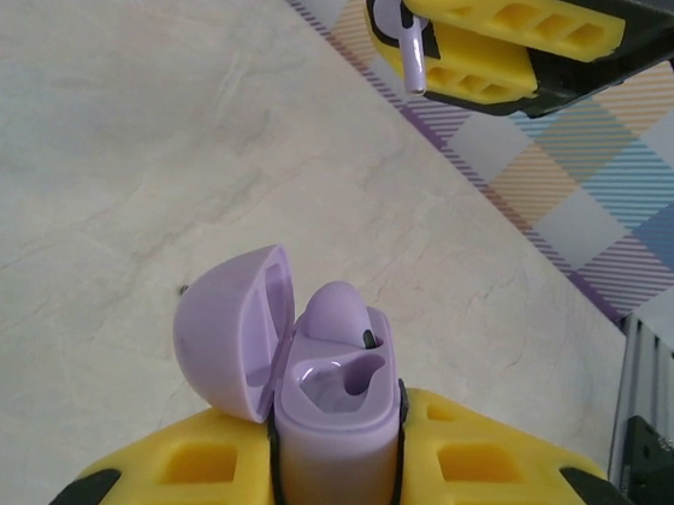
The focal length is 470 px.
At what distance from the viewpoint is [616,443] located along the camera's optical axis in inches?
17.52

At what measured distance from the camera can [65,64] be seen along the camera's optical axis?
1.206 ft

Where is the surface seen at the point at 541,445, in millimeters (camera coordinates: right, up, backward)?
(29, -27, -67)

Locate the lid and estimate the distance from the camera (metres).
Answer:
[228, 333], 0.067 metres

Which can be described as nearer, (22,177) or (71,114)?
(22,177)

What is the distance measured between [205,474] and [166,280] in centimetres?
24.5

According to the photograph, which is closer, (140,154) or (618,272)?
(140,154)

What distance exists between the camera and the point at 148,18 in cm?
47.1

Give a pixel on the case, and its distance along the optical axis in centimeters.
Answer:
[330, 433], 6.6 centimeters

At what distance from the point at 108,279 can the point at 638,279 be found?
65.2 cm

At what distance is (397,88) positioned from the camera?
72.9 centimetres

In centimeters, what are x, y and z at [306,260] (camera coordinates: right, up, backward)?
(-2.4, -0.6, -37.5)

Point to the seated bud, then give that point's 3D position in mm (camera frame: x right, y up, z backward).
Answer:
[332, 309], at (-1, -11, -90)

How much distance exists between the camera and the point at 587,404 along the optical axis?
460mm

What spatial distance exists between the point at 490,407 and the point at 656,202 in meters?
0.401

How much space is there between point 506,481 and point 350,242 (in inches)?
14.13

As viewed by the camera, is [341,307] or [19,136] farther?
[19,136]

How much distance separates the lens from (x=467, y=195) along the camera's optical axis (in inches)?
23.94

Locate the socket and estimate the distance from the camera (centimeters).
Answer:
(347, 374), 8.3 centimeters

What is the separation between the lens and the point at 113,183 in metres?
0.321

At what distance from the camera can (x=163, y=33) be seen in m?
0.469
